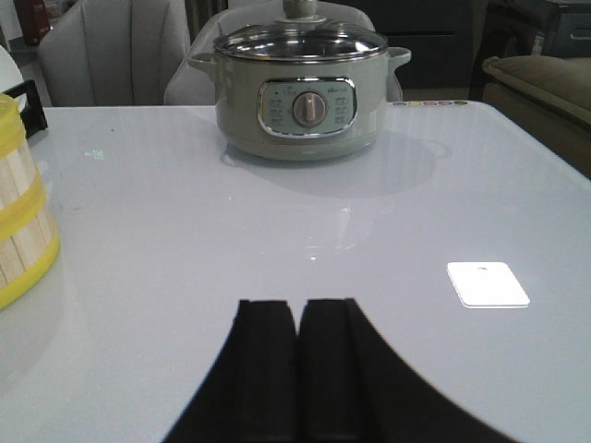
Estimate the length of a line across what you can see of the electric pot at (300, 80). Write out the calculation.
Physical size ≈ 25.5 cm
Opposite edges: (213, 42), (381, 128)
Apparent size = √((381 − 213)² + (128 − 42)²) = 189 px
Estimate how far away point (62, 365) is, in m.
0.321
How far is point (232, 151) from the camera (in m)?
0.661
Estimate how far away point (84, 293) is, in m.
0.387
